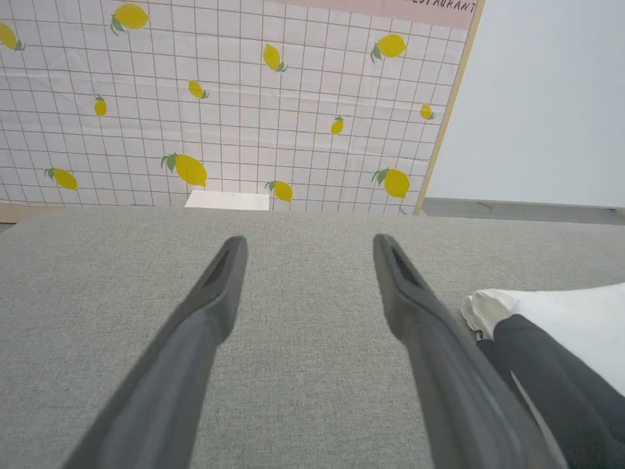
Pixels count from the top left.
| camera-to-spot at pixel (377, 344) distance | 25 cm |
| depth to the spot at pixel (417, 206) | 101 cm |
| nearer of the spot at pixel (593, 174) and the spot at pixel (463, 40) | The spot at pixel (463, 40) |
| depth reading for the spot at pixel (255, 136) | 84 cm |
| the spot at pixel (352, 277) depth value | 31 cm |
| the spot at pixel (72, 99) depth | 73 cm |
